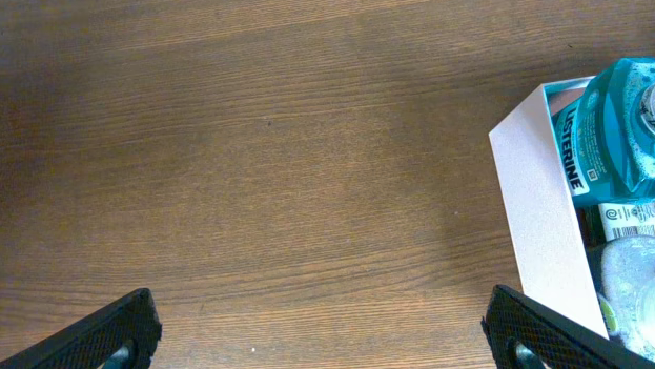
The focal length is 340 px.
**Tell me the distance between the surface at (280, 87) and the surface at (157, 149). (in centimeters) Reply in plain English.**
The distance is about 14.0 cm.

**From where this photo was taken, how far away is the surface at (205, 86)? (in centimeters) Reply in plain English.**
The camera is 35.4 cm from the surface at (205, 86).

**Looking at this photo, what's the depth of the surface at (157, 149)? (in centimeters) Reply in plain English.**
The surface at (157, 149) sits about 34.5 cm away.

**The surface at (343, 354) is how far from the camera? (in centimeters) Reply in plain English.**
Roughly 28.7 cm.

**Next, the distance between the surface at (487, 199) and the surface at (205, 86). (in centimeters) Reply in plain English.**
About 29.6 cm.

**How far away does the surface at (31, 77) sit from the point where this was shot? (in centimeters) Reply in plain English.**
That's 38.0 cm.

